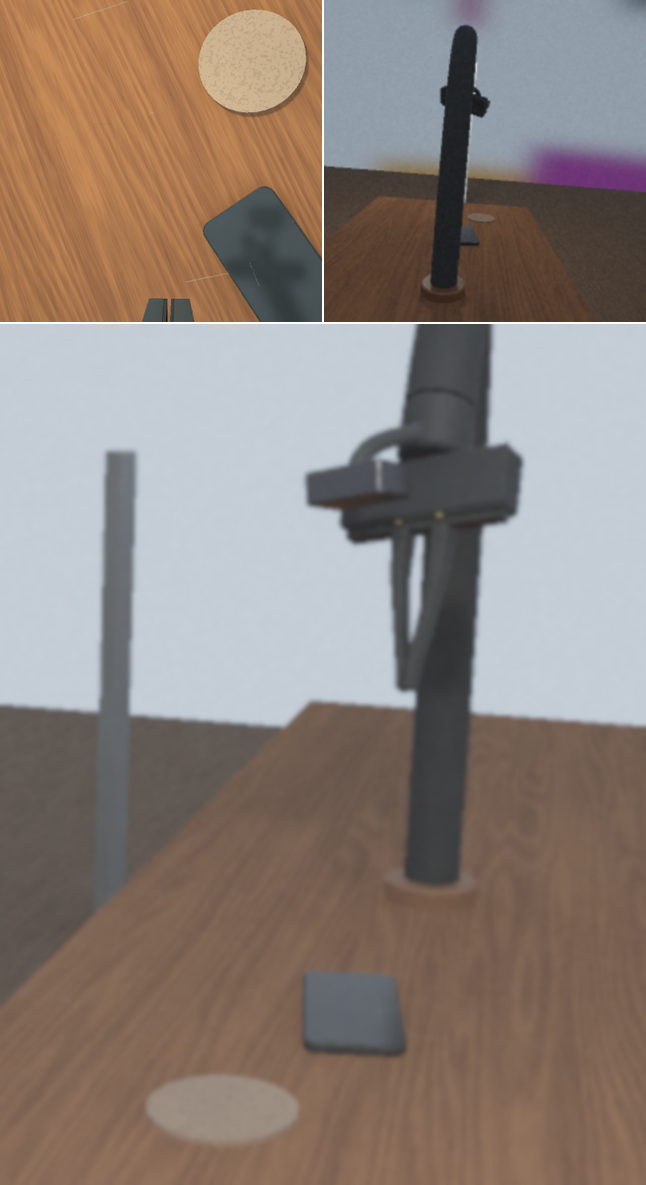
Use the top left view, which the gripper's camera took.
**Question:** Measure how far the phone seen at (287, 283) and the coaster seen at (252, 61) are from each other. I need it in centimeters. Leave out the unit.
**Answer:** 20.2

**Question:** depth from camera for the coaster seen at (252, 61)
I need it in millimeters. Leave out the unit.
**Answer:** 388

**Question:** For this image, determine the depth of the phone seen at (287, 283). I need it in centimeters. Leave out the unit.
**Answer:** 35.1

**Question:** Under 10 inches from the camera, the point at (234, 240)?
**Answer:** No

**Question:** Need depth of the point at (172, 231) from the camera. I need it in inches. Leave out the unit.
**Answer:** 15.3

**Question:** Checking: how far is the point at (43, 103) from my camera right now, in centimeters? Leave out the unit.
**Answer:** 44.0

